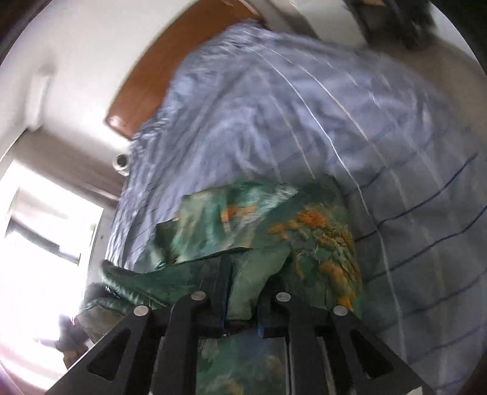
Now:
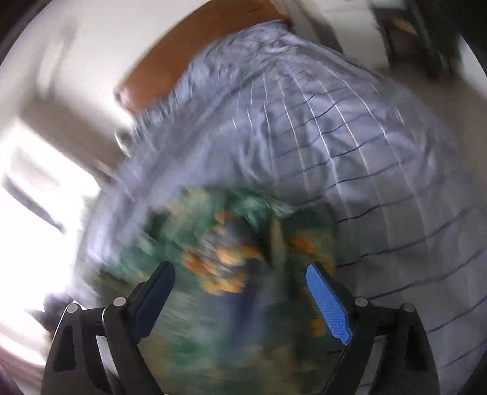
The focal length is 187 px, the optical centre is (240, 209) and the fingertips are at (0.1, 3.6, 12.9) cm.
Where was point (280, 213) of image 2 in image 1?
[285, 196]
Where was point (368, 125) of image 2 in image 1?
[356, 96]
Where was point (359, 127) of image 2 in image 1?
[348, 100]
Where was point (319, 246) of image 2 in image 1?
[332, 218]
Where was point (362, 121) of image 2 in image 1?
[350, 93]
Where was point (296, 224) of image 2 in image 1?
[303, 200]
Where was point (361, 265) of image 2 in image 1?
[380, 233]
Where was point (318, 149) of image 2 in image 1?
[312, 128]
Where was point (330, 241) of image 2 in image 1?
[342, 212]
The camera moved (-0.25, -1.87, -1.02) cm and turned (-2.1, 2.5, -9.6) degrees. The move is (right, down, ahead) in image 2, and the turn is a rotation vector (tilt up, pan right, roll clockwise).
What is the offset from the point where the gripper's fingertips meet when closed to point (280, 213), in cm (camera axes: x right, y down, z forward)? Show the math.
Same point in image 1: (285, 196)
Lens distortion: small
With the camera's turn undone = (285, 196) rotated by (2.1, -2.5, 9.6) degrees = (279, 196)
Parallax in y = 196 − 213 = -17 px
Pixels from centre = 196 − 209 = -13 px
Depth = (focal length × move down − pixels from centre × move ahead) / parallax = (187 × (-1.87) − (-13) × (-1.02)) / (-17) = (-349.69 − 13.26) / (-17) = -362.95 / (-17) = 21.3 cm
Right of the camera = (x − centre x) × depth / focal length = (280 − 240) × 21.3 / 187 = 4.6 cm
Down from the camera = (y − centre y) × depth / focal length = (213 − 209) × 21.3 / 187 = 0.5 cm
Offset = (right, down, depth) − fingertips = (4.6, 0.5, 21.3) − (0.1, 3.6, 12.9) = (4.5, -3.1, 8.4) cm
Between the fingers? no
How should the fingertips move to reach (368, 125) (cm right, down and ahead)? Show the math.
Same point in image 1: (356, 96)
Lens distortion: too large to triangulate
Estimated depth ≈ 20.5 cm
Right of the camera ≈ 18.7 cm
Down from the camera ≈ -12.3 cm
Offset = (right, down, depth) − fingertips = (18.7, -12.3, 20.5) − (0.1, 3.6, 12.9) = (18.6, -15.9, 7.6) cm
Between the fingers? no
